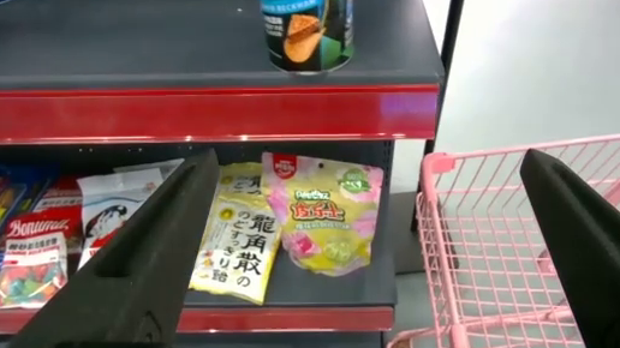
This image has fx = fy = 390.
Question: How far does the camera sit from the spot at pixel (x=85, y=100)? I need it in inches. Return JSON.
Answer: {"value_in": 11.6}

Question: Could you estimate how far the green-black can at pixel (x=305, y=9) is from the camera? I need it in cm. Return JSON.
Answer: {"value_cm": 24.0}

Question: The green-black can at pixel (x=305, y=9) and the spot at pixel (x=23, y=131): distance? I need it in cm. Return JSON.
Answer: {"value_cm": 23.2}

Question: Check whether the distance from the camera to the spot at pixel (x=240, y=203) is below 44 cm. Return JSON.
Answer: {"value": false}

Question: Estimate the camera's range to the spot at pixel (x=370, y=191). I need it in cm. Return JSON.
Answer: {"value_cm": 51.2}

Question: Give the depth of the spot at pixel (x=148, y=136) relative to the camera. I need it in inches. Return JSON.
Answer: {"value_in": 11.8}

